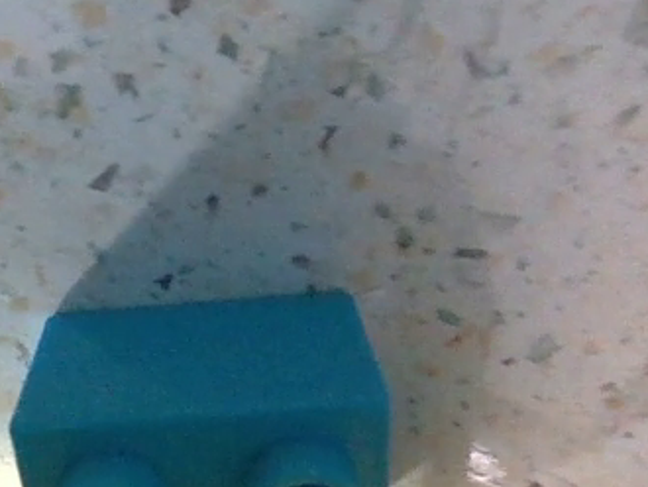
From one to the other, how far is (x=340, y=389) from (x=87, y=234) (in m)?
0.03

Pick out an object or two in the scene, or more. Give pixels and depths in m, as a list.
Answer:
- small blue four-stud lego (201, 389): 0.067 m

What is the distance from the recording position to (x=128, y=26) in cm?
6.6

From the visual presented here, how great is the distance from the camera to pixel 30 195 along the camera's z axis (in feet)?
0.23

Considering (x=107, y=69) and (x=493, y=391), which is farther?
(x=493, y=391)

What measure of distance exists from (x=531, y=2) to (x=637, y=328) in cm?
3.8

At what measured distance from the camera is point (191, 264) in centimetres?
7.6

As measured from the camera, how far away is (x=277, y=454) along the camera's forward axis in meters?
0.07

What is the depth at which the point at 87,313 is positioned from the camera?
75 mm

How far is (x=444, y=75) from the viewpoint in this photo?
72 mm

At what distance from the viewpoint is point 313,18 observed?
6.8 centimetres

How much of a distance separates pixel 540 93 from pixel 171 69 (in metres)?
0.03

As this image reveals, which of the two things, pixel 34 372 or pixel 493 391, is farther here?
pixel 493 391

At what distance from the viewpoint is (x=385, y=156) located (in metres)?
0.07

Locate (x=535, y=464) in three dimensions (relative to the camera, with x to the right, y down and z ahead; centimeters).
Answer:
(2.4, 2.6, 9.3)

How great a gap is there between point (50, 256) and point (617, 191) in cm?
5.6

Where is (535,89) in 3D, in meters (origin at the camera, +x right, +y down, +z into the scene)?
(0.019, -0.014, 0.074)
